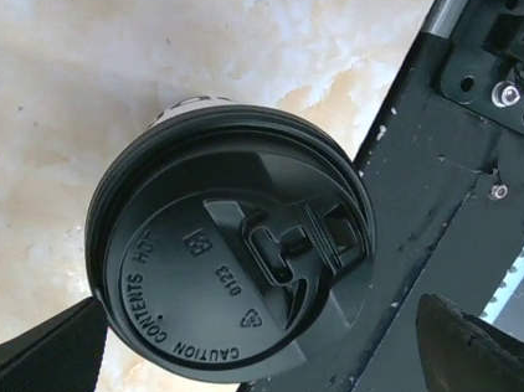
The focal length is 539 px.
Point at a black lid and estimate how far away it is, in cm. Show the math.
Pixel: (228, 258)
Opposite edges: (88, 216), (369, 270)
Span in pixels = sqrt((369 - 88)^2 + (270 - 216)^2) = 286 px
Real span: about 8.2 cm
Depth = focal length * real span / span in pixels = 539 * 8.2 / 286 = 15.5 cm
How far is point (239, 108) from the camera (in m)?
0.15
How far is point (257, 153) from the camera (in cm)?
14.1
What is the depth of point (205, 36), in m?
0.24
